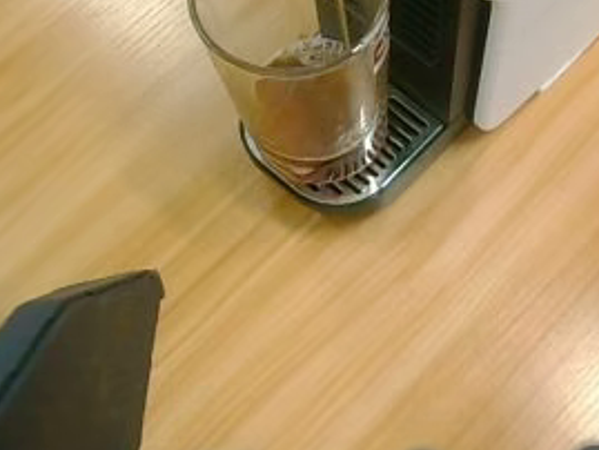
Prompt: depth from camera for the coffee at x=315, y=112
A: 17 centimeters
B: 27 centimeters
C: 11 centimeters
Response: B

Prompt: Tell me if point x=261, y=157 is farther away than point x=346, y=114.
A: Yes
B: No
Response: A

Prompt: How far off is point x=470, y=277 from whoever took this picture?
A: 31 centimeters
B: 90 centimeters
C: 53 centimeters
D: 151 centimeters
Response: A

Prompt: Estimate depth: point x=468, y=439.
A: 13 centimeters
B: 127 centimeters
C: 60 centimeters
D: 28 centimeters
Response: D

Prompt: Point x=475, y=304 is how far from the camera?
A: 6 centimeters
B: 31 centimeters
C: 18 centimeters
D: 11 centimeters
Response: B

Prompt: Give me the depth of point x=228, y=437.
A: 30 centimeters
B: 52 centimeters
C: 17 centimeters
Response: A

